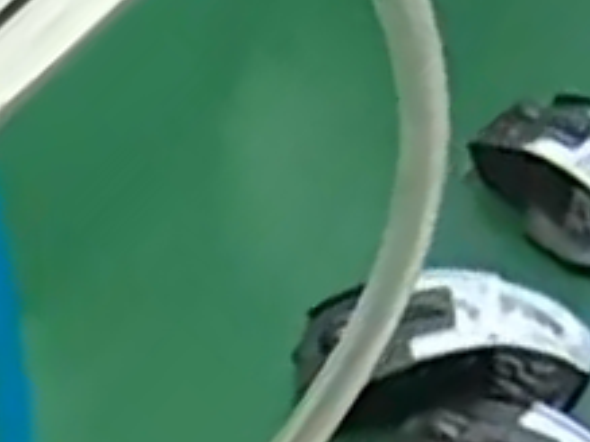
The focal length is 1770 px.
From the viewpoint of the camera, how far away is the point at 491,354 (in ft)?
2.25

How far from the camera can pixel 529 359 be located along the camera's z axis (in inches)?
27.20

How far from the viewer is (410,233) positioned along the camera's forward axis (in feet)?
1.00

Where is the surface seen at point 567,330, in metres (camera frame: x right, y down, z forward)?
(0.110, 0.044, 0.709)

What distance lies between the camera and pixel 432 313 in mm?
695

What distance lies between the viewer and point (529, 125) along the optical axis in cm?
79.1

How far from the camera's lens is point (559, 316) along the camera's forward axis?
0.72m

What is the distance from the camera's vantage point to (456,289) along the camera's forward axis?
0.71 metres

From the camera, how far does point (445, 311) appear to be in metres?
0.70

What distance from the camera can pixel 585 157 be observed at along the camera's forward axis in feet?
2.53

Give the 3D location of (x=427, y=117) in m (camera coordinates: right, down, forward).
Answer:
(0.022, -0.017, 0.290)
